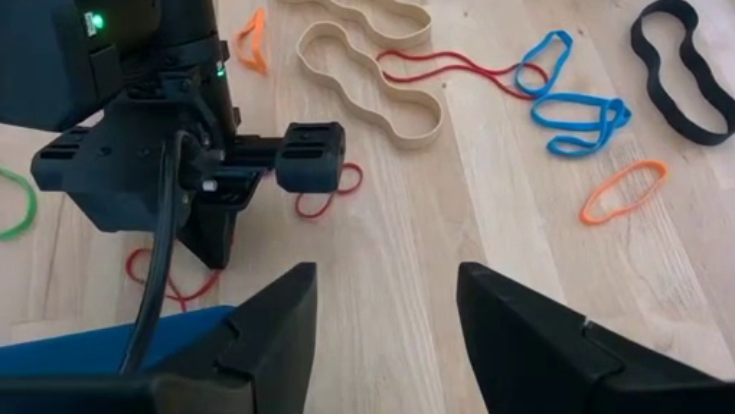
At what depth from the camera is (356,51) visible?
1.291 ft

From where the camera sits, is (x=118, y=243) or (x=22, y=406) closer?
(x=22, y=406)

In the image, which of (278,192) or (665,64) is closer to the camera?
(278,192)

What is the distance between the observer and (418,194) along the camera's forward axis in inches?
13.82

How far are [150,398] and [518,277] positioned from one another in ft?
1.05

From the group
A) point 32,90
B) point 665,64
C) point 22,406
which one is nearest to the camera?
point 22,406

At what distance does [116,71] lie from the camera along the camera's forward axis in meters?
0.18

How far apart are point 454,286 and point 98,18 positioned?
25.7 cm

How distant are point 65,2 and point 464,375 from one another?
284mm

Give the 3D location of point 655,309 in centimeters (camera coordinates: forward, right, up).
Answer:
(32.2, 19.2, -6.8)

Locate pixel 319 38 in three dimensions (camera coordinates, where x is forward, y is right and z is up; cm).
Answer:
(40.9, -4.3, 15.0)

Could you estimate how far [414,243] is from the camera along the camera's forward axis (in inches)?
13.21

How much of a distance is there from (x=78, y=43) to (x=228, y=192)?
0.11 meters

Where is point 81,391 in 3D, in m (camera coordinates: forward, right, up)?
(0.033, -0.021, -0.014)

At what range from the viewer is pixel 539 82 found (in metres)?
0.40

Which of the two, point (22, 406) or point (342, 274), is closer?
point (22, 406)

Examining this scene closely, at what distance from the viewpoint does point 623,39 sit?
0.42m

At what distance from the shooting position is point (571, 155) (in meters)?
0.37

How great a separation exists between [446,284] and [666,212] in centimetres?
17.4

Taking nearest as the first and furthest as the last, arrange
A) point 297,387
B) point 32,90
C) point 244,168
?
point 297,387 < point 32,90 < point 244,168

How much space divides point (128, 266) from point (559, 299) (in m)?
0.30

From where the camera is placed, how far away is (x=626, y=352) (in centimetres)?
6.6

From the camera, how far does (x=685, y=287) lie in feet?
1.08
